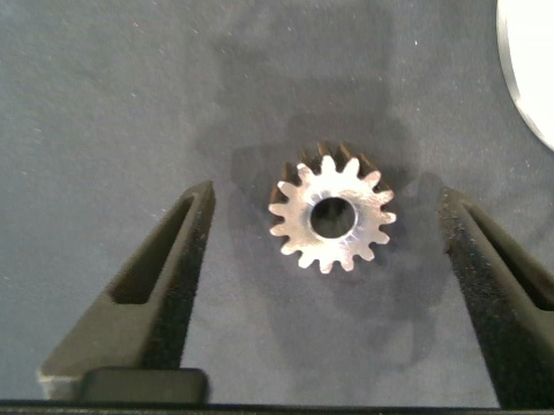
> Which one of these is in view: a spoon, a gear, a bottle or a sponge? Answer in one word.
Gear
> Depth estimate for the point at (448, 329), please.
6.8 inches
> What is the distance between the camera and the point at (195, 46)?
5.1 inches
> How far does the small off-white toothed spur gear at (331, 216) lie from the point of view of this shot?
5.4 inches
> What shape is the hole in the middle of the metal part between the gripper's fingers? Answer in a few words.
Round
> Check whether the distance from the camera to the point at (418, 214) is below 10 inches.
yes
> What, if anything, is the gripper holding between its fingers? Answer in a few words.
Nothing, the fingers are open
